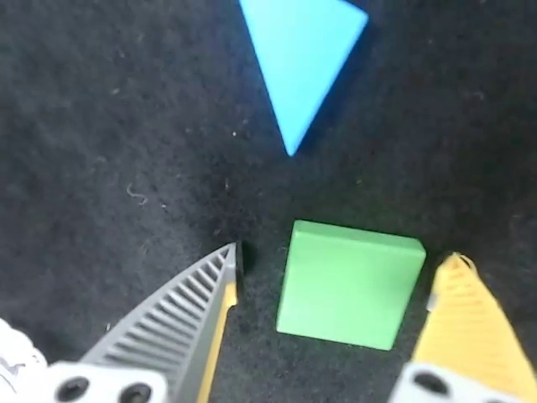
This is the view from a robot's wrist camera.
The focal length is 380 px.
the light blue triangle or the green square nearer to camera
light blue triangle
